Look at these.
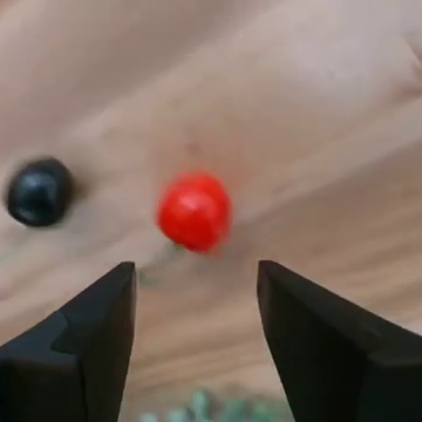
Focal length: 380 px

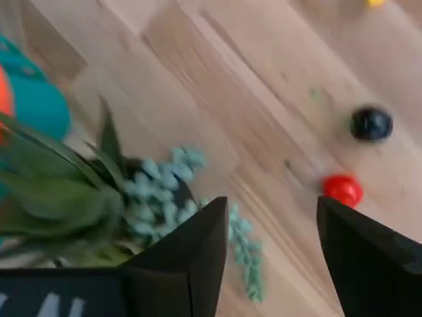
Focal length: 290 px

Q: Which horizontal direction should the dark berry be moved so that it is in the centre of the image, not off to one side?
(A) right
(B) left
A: B
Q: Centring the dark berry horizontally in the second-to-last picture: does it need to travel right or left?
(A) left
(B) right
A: B
